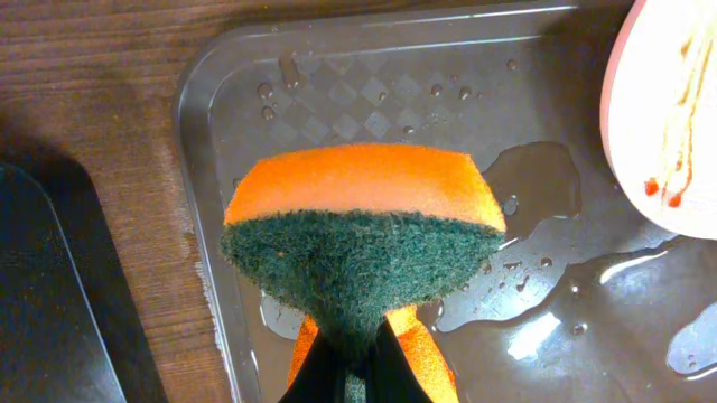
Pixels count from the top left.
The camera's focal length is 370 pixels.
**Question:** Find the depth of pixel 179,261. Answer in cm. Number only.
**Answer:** 23

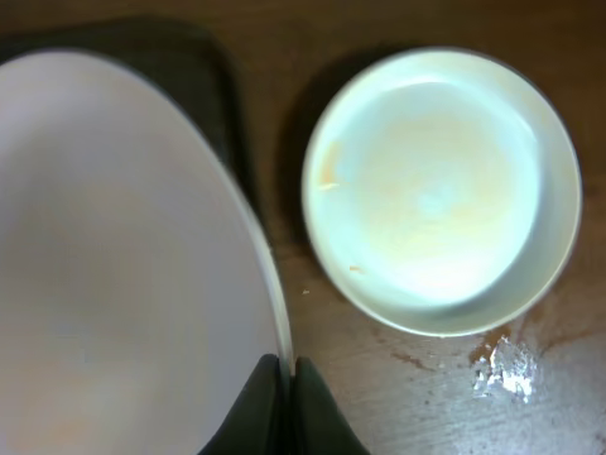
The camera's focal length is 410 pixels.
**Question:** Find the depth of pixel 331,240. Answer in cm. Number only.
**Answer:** 28

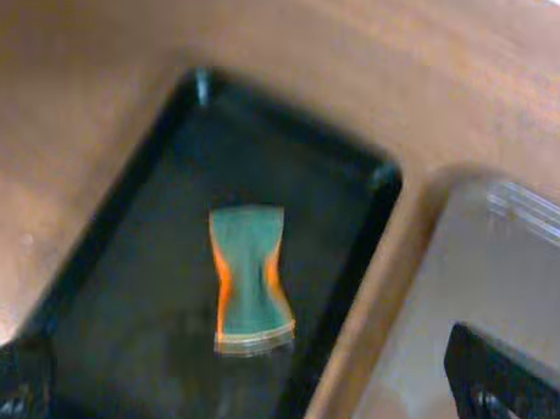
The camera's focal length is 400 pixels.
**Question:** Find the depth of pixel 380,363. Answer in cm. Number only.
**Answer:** 30

